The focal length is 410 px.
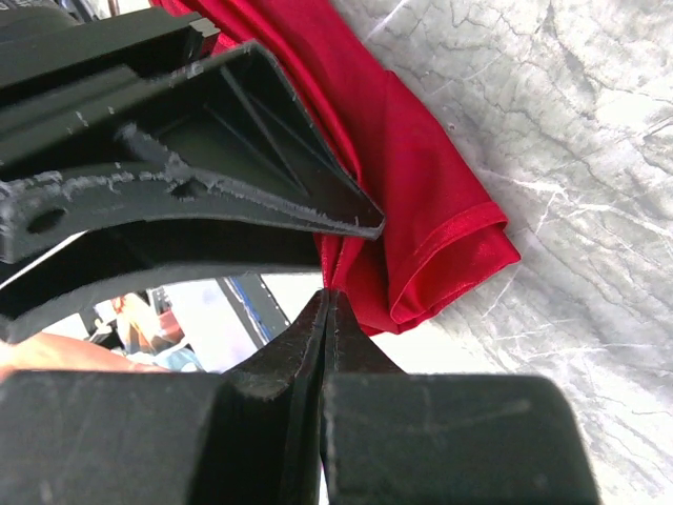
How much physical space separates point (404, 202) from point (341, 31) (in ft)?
0.26

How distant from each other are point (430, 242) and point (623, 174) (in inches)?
2.40

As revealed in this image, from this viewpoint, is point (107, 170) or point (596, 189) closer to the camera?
point (107, 170)

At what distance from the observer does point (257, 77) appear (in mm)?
143

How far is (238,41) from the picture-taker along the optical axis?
20.1cm

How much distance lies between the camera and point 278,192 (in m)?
0.13

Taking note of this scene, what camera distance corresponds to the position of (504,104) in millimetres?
136

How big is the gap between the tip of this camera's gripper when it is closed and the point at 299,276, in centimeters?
16.7

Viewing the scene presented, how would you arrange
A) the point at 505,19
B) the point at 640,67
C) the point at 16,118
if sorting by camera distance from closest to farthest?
the point at 16,118 < the point at 640,67 < the point at 505,19

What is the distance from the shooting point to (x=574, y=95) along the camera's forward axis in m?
0.12

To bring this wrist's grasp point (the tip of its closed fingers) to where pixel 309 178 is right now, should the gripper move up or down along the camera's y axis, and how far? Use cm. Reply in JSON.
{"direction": "up", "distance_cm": 4.4}

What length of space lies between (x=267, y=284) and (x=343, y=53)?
240mm

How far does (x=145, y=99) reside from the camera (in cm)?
10.2

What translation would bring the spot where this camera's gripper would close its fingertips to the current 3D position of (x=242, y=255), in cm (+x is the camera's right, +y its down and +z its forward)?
(-3.3, -1.7, 0.6)

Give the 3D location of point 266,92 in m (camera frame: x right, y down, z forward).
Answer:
(-0.028, -0.056, 0.146)

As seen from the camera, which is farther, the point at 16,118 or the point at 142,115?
the point at 142,115

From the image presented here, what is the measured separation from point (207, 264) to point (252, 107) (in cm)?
5.6

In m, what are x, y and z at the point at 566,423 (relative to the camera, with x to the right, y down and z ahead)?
(0.017, 0.013, 0.031)

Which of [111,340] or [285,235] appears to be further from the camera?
[111,340]

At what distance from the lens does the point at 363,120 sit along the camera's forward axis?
0.563 feet

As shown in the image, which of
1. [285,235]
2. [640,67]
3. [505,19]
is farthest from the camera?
[285,235]

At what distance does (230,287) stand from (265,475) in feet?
1.36

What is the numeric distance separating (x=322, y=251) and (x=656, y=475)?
0.14 metres

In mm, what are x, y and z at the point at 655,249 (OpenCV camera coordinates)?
(89, 0, 117)

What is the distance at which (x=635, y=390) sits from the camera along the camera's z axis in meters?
0.14

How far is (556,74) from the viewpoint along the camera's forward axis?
120 millimetres

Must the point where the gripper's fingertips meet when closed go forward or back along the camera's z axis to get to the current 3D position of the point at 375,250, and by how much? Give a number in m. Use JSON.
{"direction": "forward", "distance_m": 0.036}
